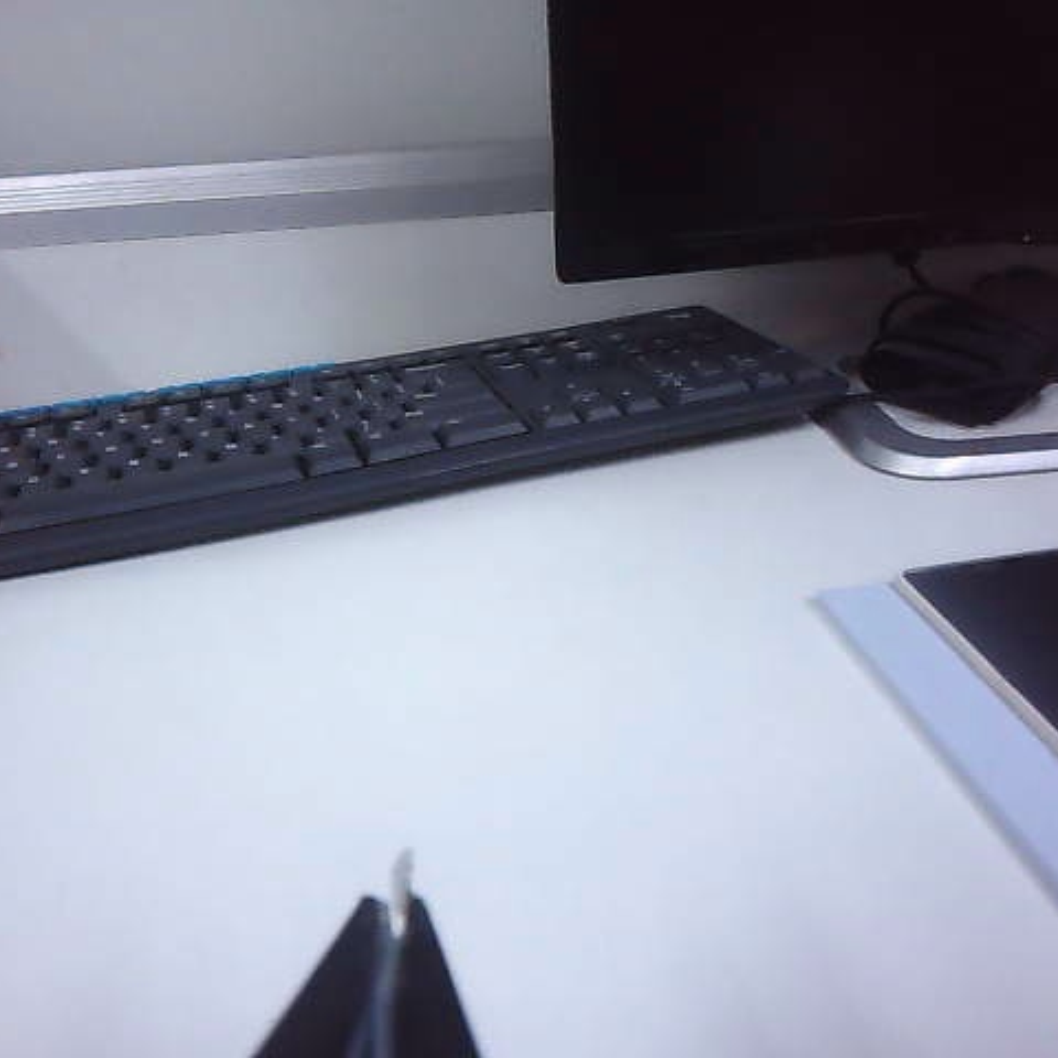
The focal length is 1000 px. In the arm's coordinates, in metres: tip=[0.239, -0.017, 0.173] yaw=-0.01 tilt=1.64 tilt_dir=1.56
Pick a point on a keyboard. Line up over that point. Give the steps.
Keyboard: at (303, 430)
Where the gripper would land: below the picture
Error right in the picture ≈ -0.076 m
Error up in the picture ≈ 0.328 m
Picture right, in the arm's axes = (cos(yaw), sin(yaw)) = (cos(-0.01), sin(-0.01)) = (1.000, -0.010)
Picture up, in the arm's axes = (-sin(yaw), cos(yaw)) = (0.010, 1.000)
Move = error right · picture right + error up · picture up = -0.076 · (1.000, -0.010) + 0.328 · (0.010, 1.000) = (-0.073, 0.329) m
Goal = tip + move = (0.239, -0.017) + (-0.073, 0.329) = (0.166, 0.312) m
Distance to move = √((-0.073)² + 0.329²) = 0.337 m
Lined up already (within 0.02 m)? 0.337 ≥ 0.02, so no
